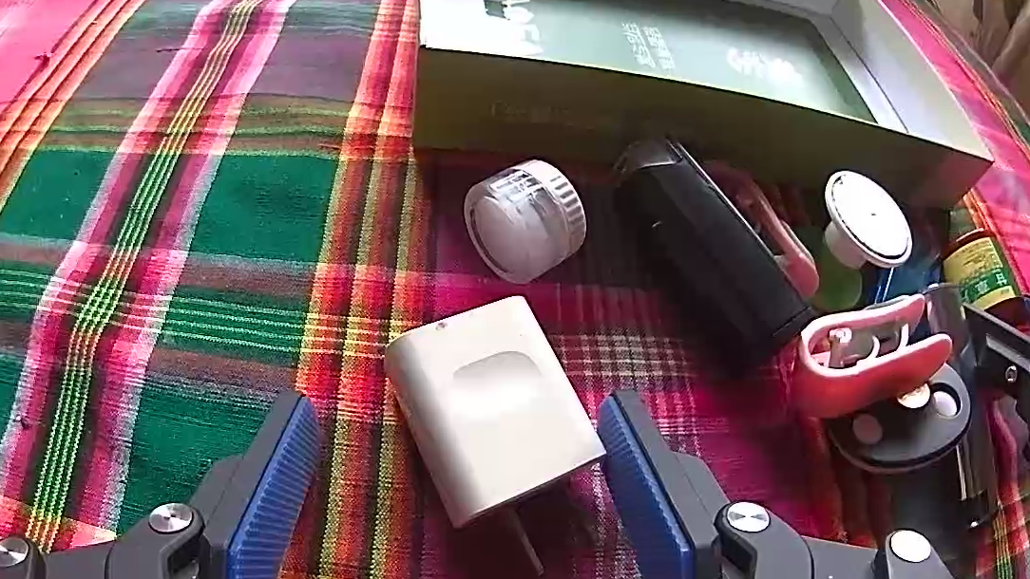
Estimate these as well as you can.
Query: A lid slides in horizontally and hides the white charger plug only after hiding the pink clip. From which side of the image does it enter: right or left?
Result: right
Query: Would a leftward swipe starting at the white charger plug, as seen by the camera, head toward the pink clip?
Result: no
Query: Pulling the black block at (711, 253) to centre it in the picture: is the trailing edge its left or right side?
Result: right
